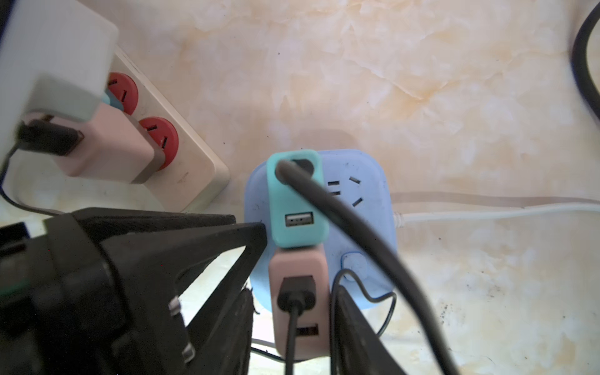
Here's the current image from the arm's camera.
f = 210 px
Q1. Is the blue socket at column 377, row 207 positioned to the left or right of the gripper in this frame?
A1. Going by the photo, right.

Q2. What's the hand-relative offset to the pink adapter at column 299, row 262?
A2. Looks like 2 mm right, 19 mm up and 3 mm forward.

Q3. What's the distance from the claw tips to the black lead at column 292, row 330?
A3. Roughly 21 mm.

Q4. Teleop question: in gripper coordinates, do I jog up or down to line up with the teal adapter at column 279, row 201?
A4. In the end effector's frame, the vertical direction toward the teal adapter at column 279, row 201 is up.

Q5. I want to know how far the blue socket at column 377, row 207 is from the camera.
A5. Close to 138 mm.

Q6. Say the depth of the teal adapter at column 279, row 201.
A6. Roughly 94 mm.

